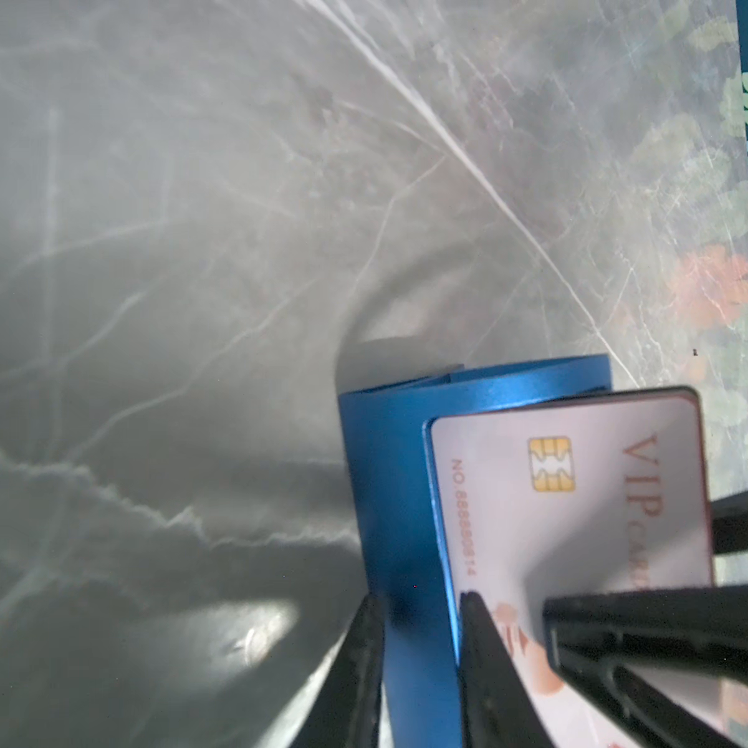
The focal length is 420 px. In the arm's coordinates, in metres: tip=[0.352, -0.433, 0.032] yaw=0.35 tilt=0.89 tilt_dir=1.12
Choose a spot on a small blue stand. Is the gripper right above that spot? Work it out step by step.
Small blue stand: at (401, 493)
Going straight down, the gripper lands at: (421, 618)
Gap right in the image ≈ -0.007 m
Gap up in the image ≈ 0.027 m
Image right, in the arm's axes = (cos(yaw), sin(yaw)) = (cos(0.35), sin(0.35)) = (0.939, 0.343)
Image up, in the arm's axes = (-sin(yaw), cos(yaw)) = (-0.343, 0.939)
Move = gap right · image right + gap up · image up = -0.007 · (0.939, 0.343) + 0.027 · (-0.343, 0.939) = (-0.016, 0.023) m
Target = tip + move = (0.352, -0.433) + (-0.016, 0.023) = (0.336, -0.410) m
Length of the move = √((-0.016)² + 0.023²) = 0.028 m
Lined up (within 0.02 m)? 0.028 ≥ 0.02, so no
